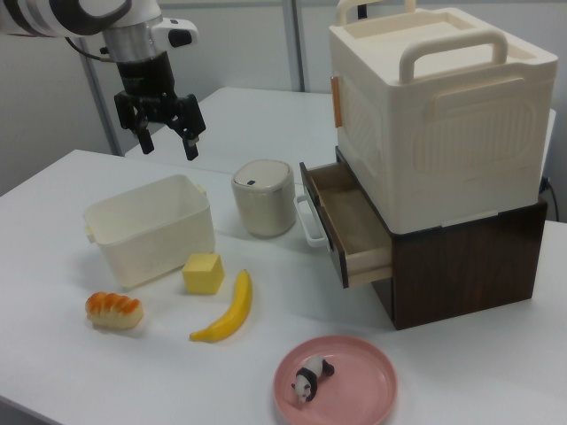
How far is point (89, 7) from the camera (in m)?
0.644
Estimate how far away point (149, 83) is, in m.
0.775
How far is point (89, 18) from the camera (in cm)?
64.8
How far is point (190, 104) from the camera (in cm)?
79.7
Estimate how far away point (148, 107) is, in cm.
82.5
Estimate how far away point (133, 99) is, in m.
0.832
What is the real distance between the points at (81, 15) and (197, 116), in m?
0.222
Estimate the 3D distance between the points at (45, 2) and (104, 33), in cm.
11.9
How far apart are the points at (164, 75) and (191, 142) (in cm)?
10.7
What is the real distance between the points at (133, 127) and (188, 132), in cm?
10.7
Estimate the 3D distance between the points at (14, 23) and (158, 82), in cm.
19.4
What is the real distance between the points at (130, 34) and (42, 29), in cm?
11.0
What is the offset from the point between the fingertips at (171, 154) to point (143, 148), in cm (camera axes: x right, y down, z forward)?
-4.8, -1.1, 0.6
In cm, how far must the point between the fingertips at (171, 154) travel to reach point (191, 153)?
5.2
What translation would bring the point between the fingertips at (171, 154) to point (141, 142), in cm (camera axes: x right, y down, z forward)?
-4.9, -2.0, 0.0
